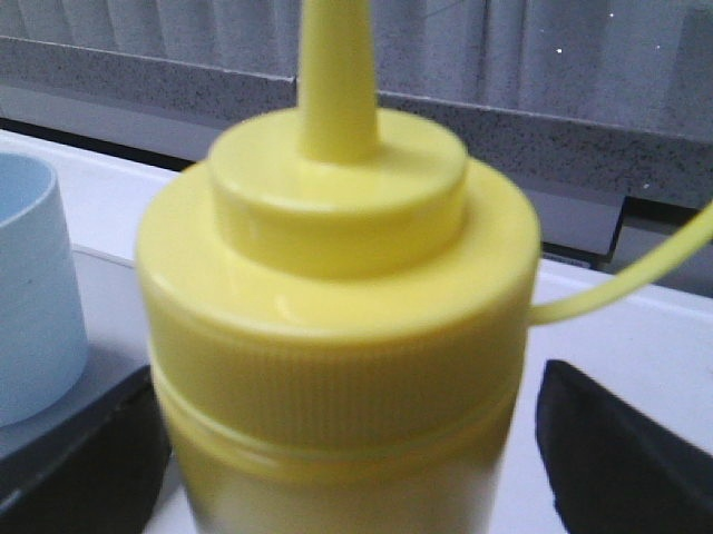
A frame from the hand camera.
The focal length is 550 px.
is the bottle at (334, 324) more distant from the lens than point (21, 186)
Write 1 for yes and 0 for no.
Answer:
0
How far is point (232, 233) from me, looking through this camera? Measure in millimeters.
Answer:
Depth: 75 millimeters.
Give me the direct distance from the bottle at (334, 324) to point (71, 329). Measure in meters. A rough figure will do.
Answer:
0.18 meters
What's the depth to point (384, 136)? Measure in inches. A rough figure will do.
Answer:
It's 3 inches away.
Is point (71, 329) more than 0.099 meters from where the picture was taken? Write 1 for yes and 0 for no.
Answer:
1
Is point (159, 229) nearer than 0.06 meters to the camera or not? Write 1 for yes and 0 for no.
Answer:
0
